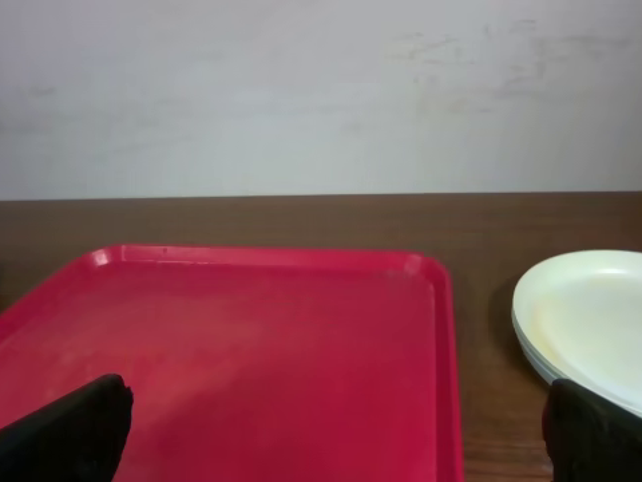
pixel (285,265) observed depth (centimeters) ... 47
more distant: pixel (222,371) or pixel (82,164) ... pixel (82,164)
pixel (623,229) camera depth (centimeters) ... 48
pixel (389,35) distance to camera (centimeters) ... 53
pixel (66,241) range from camera (centimeters) ... 58
sensor-to-pixel (468,43) distance (centimeters) ... 51
